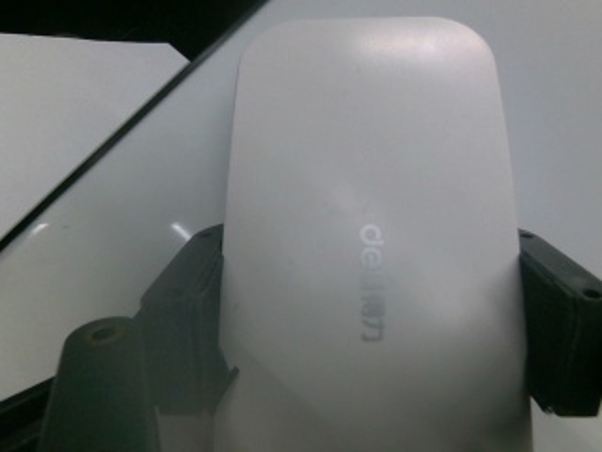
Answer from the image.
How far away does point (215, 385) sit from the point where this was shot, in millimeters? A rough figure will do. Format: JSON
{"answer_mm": 77}
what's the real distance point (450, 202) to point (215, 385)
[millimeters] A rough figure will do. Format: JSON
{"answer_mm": 58}
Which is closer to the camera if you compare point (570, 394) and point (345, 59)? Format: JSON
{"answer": "point (570, 394)"}
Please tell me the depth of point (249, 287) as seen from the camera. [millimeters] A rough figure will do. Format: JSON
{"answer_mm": 81}
